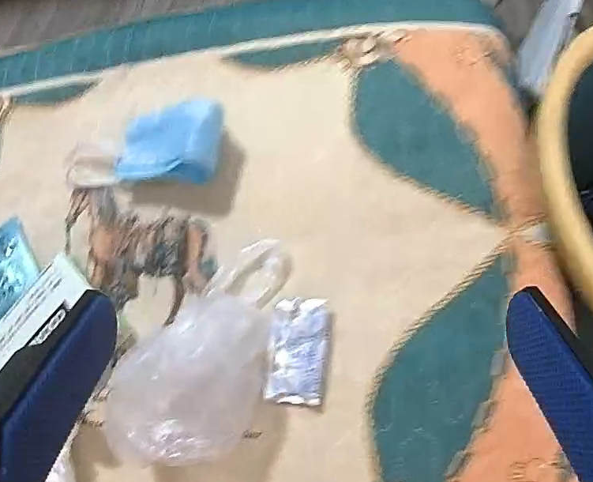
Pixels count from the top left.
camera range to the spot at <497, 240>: 25.7 cm
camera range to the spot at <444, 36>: 31.1 cm
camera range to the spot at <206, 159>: 28.5 cm
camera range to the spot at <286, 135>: 31.1 cm
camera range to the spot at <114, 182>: 32.1 cm
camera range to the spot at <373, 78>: 30.9 cm
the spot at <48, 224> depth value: 32.1 cm
